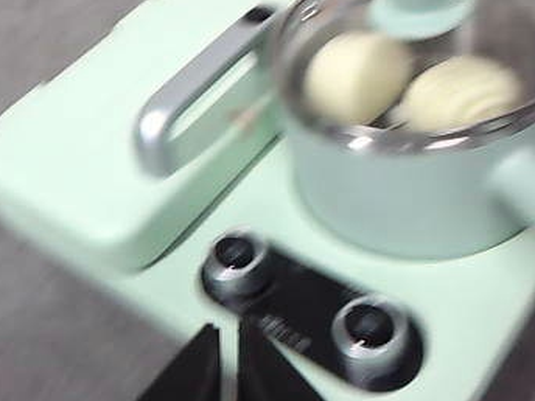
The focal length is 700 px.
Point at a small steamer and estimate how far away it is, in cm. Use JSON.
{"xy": [425, 173], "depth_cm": 32.7}
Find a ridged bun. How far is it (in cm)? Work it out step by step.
Position in the image: (462, 92)
Edges: (391, 118), (512, 73)
Size in the image = √((512 - 391)² + (118 - 73)²) = 129 px
Real size ≈ 6.7 cm
Depth = focal length · real size / size in the image = 700 · 6.7 / 129 = 36.4 cm
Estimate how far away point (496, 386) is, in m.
0.38
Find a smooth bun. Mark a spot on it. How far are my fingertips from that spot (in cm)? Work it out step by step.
Where the fingertips would meet: at (231, 346), depth ≈ 12.3 cm
Smooth bun: at (356, 75), depth ≈ 38.7 cm
Ahead = object depth - fingertip depth = 38.7 - 12.3 = 26.4 cm
Right of the fingertips ≈ 7.2 cm
Down from the fingertips ≈ -8.7 cm
Total distance = √(ahead² + right² + down²) = √(26.4² + 7.2² + (-8.7)²) = 28.7 cm
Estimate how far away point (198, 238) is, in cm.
42.1
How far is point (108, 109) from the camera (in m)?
0.47
